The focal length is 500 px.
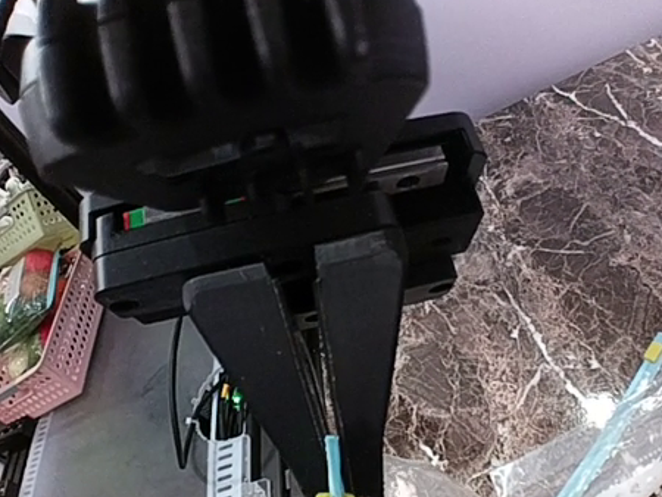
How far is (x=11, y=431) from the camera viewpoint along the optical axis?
639mm

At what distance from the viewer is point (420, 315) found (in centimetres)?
44.1

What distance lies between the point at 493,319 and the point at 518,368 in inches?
2.09

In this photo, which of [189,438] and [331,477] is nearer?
[331,477]

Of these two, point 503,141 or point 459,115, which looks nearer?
point 459,115

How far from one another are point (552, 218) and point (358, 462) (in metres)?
0.39

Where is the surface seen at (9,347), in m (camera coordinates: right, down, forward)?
(-0.513, 0.154, 0.682)

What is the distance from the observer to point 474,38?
0.57 metres

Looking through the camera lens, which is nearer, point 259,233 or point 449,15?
point 259,233

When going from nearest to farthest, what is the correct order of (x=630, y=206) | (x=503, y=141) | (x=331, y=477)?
(x=331, y=477) < (x=630, y=206) < (x=503, y=141)

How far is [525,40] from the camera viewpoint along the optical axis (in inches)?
22.41

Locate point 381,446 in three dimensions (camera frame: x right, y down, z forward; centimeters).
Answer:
(1.1, 4.3, 10.4)

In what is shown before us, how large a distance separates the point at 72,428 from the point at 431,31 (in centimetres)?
69.0

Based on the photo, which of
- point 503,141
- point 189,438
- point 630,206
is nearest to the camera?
point 630,206

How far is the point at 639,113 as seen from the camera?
458 mm

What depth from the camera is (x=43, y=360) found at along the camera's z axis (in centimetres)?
58.5

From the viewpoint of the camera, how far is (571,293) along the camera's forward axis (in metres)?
0.37

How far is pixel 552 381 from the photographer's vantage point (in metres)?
0.33

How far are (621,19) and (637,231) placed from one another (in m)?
0.37

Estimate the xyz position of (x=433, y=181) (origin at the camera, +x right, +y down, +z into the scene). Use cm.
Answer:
(2.5, -1.7, 12.4)

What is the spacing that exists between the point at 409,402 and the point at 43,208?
0.67 metres

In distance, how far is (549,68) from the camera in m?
0.59

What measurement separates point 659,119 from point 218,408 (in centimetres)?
54.6
